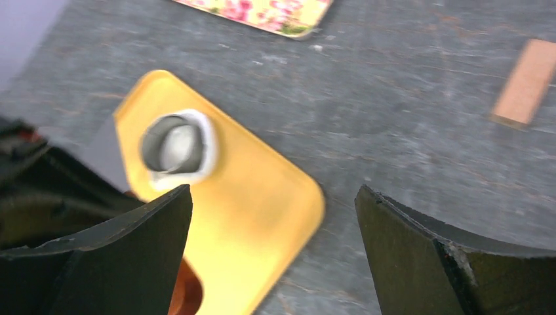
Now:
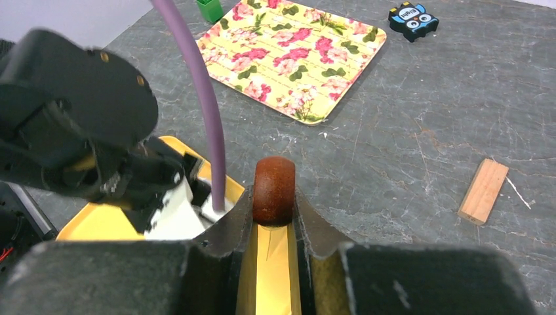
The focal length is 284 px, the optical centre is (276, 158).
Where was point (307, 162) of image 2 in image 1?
[299, 84]
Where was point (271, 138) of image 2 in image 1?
[256, 64]
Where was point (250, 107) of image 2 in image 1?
[229, 32]
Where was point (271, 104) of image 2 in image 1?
[253, 22]
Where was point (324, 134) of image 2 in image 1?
[317, 47]
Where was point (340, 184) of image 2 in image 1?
[339, 103]
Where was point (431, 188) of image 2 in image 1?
[454, 92]
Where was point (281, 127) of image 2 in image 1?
[267, 48]
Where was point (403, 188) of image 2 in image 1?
[417, 97]
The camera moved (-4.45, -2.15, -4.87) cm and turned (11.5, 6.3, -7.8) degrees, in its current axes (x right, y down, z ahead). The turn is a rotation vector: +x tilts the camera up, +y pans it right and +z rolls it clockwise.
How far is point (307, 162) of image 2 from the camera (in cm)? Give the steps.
Match in image 1: (299, 84)
Lens distortion: small
With the camera's turn undone = (299, 84) rotated by (-11.5, -6.3, 7.8) degrees = (273, 144)
Disparity in x = 273 - 307 = -34 px
Pixels from centre = 273 - 276 = -3 px
Depth = (focal length * move right - pixels from centre * move ahead) / disparity = (284 * (-4.45) - (-3) * (-4.87)) / (-34) = (-1263.8 - 14.61) / (-34) = -1278.41 / (-34) = 37.6 cm
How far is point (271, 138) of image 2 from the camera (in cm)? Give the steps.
Match in image 1: (256, 64)
Lens distortion: small
With the camera's turn undone = (256, 64) rotated by (-11.5, -6.3, 7.8) degrees = (235, 119)
Disparity in x = 235 - 271 = -36 px
Pixels from centre = 235 - 276 = -41 px
Depth = (focal length * move right - pixels from centre * move ahead) / disparity = (284 * (-4.45) - (-41) * (-4.87)) / (-36) = (-1263.8 - 199.67) / (-36) = -1463.47 / (-36) = 40.7 cm
